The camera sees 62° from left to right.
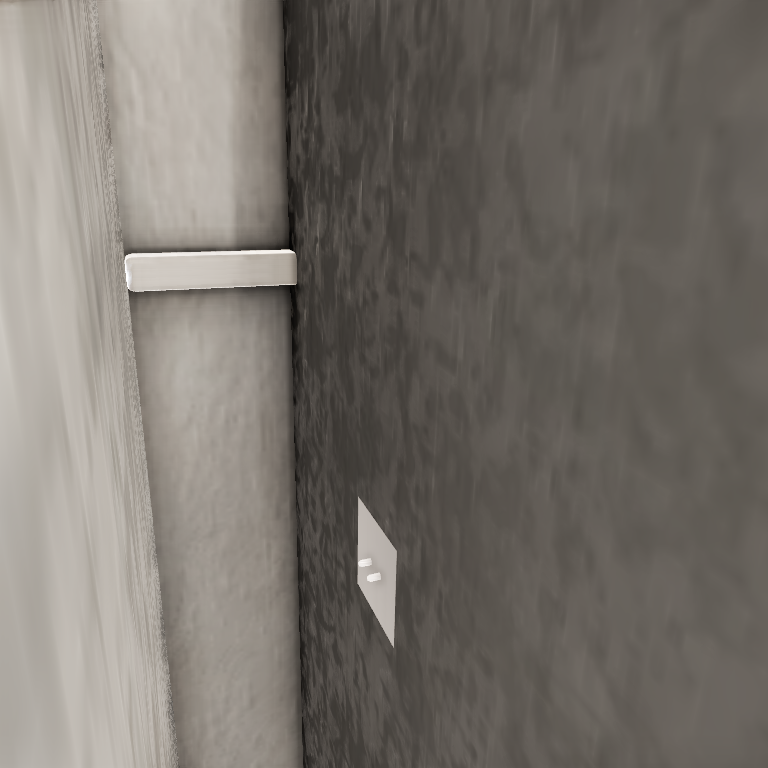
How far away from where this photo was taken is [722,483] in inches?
6.86

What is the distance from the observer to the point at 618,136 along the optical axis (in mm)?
198

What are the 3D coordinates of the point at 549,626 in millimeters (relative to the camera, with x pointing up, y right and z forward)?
(-98, 67, 261)

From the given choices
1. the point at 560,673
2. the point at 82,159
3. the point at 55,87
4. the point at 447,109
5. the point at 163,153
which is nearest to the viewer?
the point at 55,87

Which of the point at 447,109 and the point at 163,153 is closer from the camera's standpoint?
the point at 447,109

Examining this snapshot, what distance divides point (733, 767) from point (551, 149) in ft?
0.660

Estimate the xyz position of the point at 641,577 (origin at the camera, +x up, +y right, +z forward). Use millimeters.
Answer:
(-63, 83, 208)

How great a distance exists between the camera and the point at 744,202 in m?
0.160

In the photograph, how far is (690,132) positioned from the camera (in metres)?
0.173

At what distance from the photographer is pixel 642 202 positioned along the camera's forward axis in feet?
0.628

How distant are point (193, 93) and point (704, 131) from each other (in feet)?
1.622

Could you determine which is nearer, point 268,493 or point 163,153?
point 163,153

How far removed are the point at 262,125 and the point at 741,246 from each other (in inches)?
19.95

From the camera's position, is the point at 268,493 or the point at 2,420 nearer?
the point at 2,420

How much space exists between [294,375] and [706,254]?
20.44 inches

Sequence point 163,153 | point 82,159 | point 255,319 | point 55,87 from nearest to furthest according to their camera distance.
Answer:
point 55,87 → point 82,159 → point 163,153 → point 255,319

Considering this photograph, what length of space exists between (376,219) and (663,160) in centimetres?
23.4

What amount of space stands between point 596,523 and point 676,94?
0.453 ft

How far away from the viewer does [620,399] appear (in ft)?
0.684

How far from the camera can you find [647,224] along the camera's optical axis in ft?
0.625

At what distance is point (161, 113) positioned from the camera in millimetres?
550

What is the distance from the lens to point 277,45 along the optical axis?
0.566 metres

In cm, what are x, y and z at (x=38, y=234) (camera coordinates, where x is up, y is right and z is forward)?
(1.1, -2.6, 4.9)
